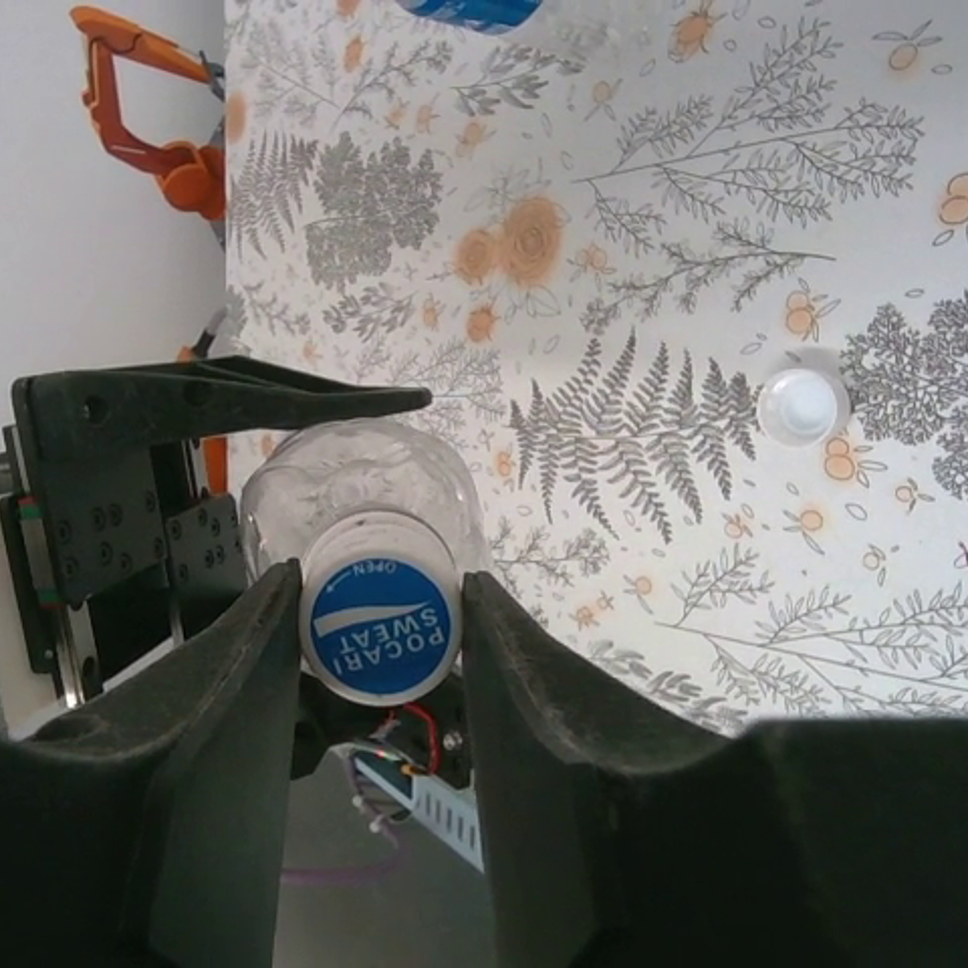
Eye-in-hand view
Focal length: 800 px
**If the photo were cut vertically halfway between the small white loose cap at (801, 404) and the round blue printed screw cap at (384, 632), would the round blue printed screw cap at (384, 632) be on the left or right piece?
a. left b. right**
a

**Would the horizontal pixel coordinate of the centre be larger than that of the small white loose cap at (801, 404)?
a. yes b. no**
b

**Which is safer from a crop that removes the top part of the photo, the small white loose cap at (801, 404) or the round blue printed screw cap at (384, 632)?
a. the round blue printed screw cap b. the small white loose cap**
a

